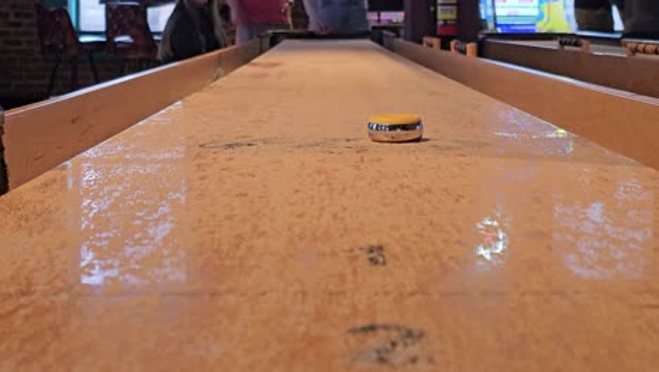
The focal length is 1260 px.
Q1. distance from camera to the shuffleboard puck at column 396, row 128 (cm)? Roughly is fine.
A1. 138

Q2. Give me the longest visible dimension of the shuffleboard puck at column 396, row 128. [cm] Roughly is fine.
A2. 6

